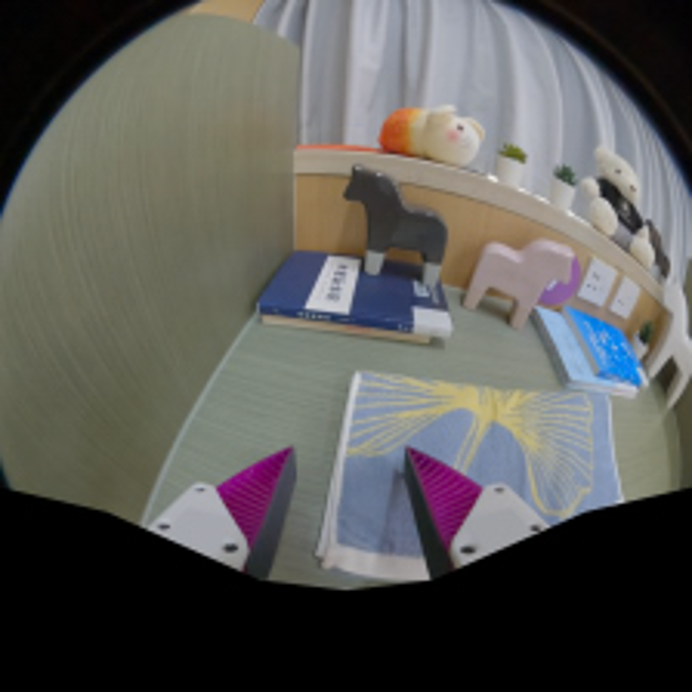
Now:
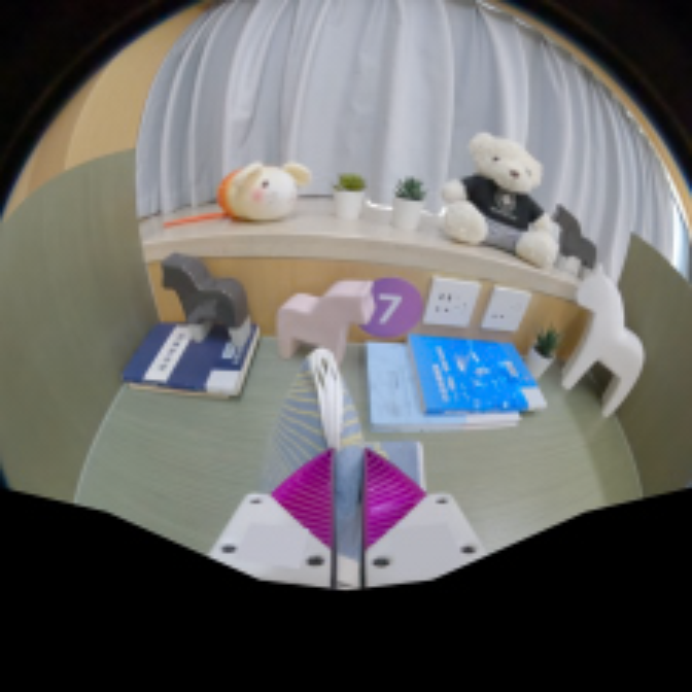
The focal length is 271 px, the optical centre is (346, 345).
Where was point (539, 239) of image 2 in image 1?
[644, 244]
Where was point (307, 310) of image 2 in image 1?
[517, 259]
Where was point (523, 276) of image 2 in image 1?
[637, 272]
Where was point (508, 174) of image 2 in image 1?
[628, 187]
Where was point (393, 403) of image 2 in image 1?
[576, 363]
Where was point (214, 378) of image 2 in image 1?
[419, 316]
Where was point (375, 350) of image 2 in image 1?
[545, 315]
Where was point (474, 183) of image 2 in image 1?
[603, 185]
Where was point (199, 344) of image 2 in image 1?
[374, 277]
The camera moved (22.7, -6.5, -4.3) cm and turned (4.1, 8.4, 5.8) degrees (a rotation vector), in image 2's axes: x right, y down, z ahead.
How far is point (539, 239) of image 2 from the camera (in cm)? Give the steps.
In image 1: (644, 244)
Lens distortion: too large to triangulate
Estimated depth: about 37.7 cm
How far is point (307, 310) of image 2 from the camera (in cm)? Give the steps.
In image 1: (517, 259)
Lens distortion: too large to triangulate
Estimated depth: about 38.2 cm
